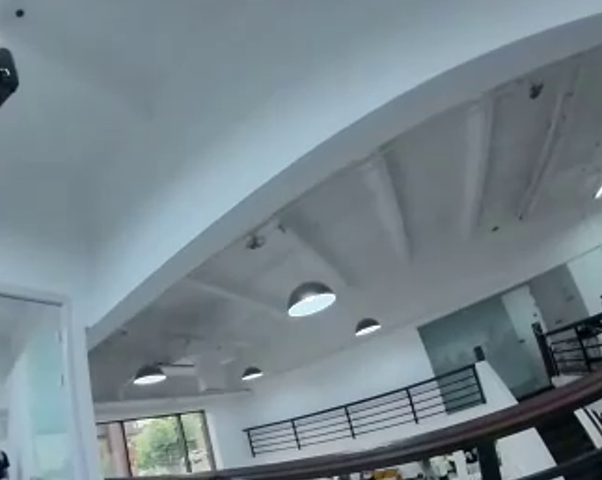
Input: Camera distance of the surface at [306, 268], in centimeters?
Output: Approximately 504.8 cm
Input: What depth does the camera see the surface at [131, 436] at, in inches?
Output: Approximately 152.7 in
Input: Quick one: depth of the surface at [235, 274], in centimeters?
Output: Approximately 436.1 cm
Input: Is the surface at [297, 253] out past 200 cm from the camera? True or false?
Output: True
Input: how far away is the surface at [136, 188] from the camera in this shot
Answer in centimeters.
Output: Approximately 196.0 cm
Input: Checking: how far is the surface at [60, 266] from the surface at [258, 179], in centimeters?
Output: Approximately 171.0 cm
